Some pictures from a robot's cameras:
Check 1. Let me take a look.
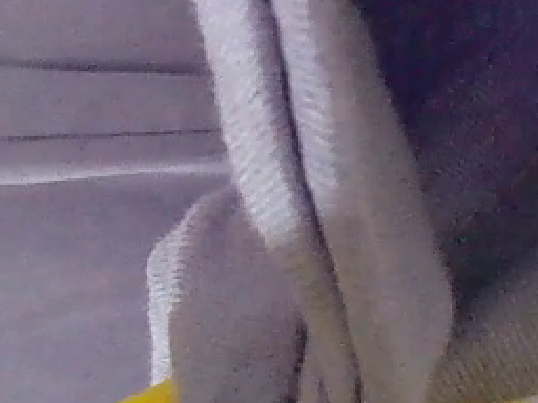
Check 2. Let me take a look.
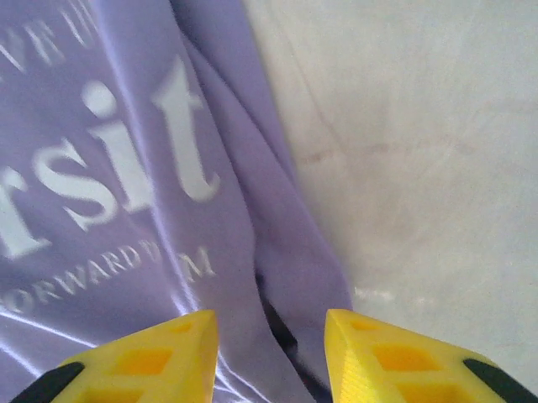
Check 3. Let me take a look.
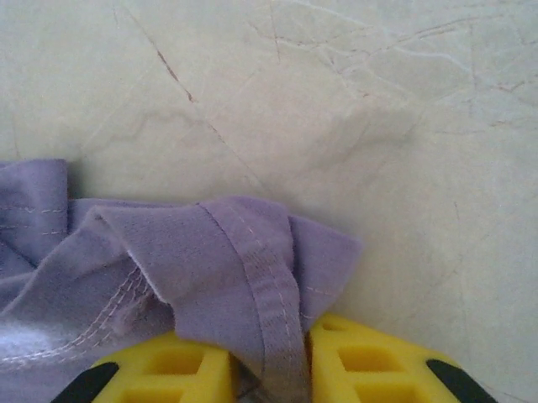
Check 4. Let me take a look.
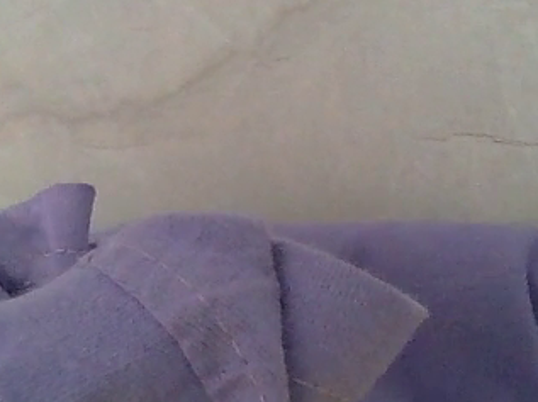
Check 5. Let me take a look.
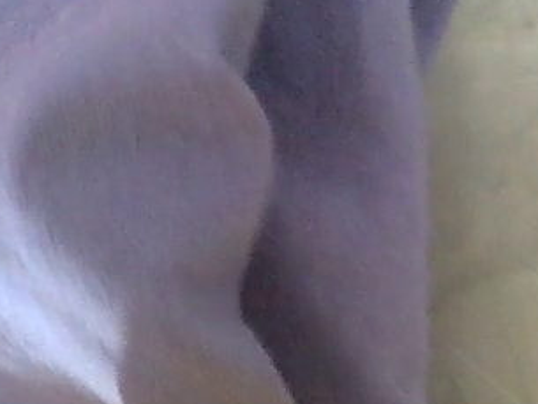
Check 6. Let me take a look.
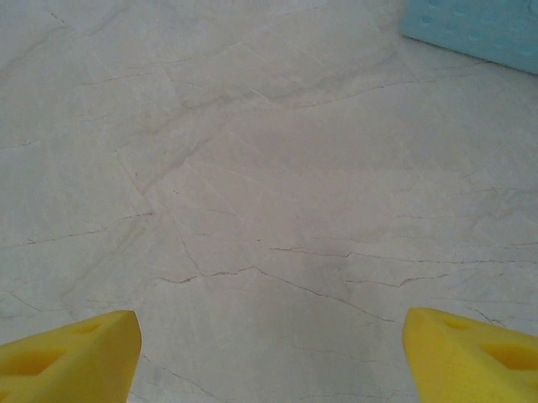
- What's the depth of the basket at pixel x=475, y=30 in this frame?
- ~188 millimetres.
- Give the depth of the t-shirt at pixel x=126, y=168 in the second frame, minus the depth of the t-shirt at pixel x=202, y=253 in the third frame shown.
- 58 millimetres.
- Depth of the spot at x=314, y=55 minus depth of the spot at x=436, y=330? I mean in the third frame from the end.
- ~41 millimetres.
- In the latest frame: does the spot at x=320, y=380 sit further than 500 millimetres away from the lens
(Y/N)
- N.
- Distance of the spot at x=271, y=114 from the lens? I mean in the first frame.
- ~59 millimetres.
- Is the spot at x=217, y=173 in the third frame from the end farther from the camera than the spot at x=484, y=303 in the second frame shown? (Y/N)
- Y.
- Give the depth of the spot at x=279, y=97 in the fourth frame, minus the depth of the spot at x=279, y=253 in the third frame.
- 139 millimetres.
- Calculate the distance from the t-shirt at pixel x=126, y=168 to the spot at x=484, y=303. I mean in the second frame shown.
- ~147 millimetres.
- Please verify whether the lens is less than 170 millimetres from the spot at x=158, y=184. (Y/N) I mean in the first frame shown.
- N.
